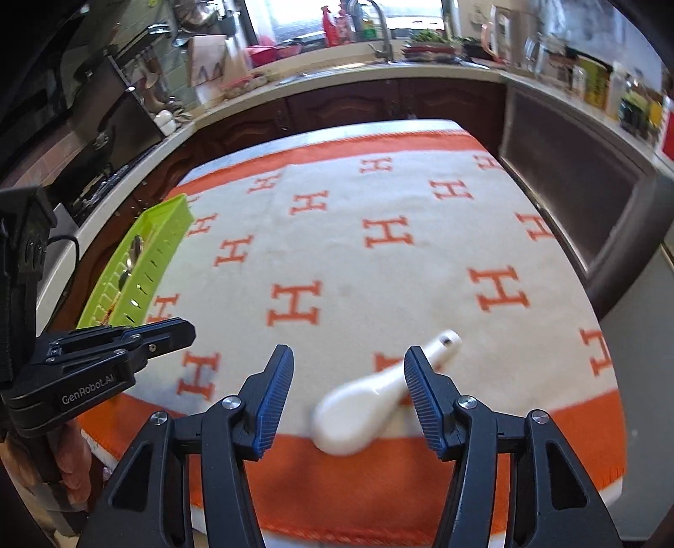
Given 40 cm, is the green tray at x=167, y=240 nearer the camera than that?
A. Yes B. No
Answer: A. Yes
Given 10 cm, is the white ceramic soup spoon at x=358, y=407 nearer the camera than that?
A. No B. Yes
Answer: A. No
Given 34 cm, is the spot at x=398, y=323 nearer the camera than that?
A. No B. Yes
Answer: B. Yes
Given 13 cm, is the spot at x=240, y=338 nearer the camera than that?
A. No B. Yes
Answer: A. No
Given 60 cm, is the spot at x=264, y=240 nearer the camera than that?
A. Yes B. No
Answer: A. Yes
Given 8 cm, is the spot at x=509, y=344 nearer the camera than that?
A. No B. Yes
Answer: A. No
